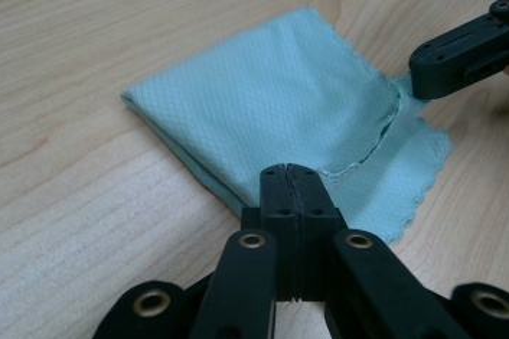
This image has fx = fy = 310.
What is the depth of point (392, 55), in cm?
21.4
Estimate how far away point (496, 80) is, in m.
0.227
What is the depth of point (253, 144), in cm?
13.1
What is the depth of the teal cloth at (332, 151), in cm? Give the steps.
Physical size ≈ 13.1 cm
Edges: (197, 56), (415, 210)
Size in pixels = √((415 - 197)² + (210 - 56)²) = 267 px
Distance = focal length × physical size / size in pixels = 310 × 13.1 / 267 = 15.2 cm
